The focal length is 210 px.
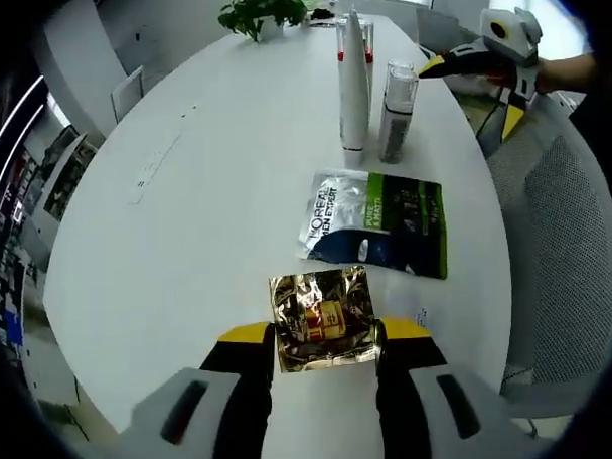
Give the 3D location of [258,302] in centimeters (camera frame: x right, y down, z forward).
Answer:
(-4.8, 7.4, 20.3)

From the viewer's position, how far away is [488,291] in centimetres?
16.6

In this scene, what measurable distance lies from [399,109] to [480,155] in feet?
0.657

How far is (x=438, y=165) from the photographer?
244 millimetres

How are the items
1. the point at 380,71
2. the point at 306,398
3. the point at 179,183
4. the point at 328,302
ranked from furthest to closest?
the point at 380,71 → the point at 179,183 → the point at 306,398 → the point at 328,302

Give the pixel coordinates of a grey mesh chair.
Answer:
[564,246]

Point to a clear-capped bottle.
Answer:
(396, 110)

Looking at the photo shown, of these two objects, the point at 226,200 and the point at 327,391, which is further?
the point at 226,200

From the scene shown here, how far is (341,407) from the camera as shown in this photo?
14.7 centimetres

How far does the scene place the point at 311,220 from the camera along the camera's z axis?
0.231m

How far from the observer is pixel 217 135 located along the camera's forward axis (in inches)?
13.03

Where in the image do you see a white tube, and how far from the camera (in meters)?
(353, 80), 0.146 meters

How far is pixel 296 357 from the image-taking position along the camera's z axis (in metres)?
0.114

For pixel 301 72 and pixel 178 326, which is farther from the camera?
pixel 301 72

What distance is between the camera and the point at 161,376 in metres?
0.171

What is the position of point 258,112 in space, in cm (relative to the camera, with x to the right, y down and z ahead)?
(-9.0, -21.5, 34.4)

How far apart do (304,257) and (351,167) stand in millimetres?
129

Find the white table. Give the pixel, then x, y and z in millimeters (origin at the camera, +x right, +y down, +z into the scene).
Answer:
(206, 185), at (-144, -62, 280)

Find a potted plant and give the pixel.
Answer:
[262,6]

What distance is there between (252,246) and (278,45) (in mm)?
774

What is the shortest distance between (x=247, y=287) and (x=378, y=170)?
0.208m

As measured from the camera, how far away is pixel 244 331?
0.095 meters

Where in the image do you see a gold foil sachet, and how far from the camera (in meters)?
(322, 319), 0.118 meters
